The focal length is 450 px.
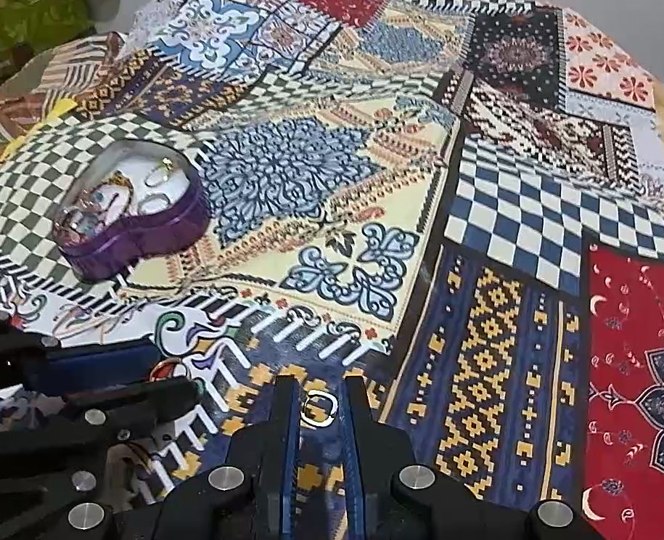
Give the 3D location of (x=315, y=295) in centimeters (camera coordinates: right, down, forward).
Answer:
(-0.7, 1.1, 19.6)

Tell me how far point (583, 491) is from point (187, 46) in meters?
0.571

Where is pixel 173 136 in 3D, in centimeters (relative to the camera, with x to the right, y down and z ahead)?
(-13.2, -11.3, 34.8)

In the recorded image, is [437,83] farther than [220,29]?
No

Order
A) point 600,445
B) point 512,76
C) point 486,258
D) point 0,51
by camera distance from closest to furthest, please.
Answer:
point 600,445, point 486,258, point 512,76, point 0,51

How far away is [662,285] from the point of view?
8.58 inches

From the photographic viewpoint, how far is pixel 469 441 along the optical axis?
159 millimetres

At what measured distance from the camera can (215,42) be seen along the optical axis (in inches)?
19.45

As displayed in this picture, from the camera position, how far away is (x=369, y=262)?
8.26 inches

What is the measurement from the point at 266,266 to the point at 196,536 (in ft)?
0.516

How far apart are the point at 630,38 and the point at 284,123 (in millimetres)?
1355

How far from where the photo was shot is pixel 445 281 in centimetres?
20.8

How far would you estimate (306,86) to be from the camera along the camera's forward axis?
47.1cm

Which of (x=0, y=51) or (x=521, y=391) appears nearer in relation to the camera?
(x=521, y=391)

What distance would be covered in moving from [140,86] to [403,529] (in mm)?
513

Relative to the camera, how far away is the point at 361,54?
535 millimetres

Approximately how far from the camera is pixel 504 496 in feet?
0.468

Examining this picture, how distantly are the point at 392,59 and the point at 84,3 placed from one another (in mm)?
1503

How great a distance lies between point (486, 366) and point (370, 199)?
106 mm

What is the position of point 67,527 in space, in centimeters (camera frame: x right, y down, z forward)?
(-4.5, 4.4, 5.7)

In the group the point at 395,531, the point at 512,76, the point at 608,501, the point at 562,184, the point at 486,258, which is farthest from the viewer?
the point at 512,76

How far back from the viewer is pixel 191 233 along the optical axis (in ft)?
0.858

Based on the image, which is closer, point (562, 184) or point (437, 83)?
point (562, 184)
